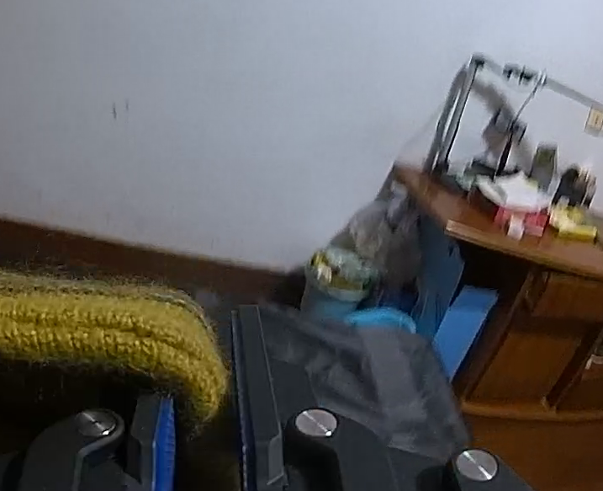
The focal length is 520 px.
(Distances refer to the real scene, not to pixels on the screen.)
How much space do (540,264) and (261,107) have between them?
96.3cm

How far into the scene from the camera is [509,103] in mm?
1664

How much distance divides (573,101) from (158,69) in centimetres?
149.1

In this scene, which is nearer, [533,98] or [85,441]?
[85,441]

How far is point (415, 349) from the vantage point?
1.968 ft

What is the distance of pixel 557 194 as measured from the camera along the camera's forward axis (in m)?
1.73

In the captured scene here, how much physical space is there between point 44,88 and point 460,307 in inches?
56.71

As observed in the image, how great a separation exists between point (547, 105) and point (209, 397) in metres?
1.93

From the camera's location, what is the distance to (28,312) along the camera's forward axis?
0.241ft

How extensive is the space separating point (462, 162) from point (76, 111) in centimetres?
130.0

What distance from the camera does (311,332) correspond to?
0.58m

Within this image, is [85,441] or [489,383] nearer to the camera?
[85,441]

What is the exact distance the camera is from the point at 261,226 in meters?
1.75

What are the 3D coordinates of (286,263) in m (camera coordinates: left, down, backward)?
(0.052, 0.062, -1.828)

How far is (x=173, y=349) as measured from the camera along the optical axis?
0.08 metres

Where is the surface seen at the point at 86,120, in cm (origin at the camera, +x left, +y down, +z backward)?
(67.3, -38.6, -149.7)

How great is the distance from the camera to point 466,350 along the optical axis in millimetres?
1581

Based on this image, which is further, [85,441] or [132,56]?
[132,56]

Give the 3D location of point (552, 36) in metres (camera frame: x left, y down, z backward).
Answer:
(-0.924, -0.694, -1.590)

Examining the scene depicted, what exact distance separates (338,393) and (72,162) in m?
1.37

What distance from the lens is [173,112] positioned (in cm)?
152.9
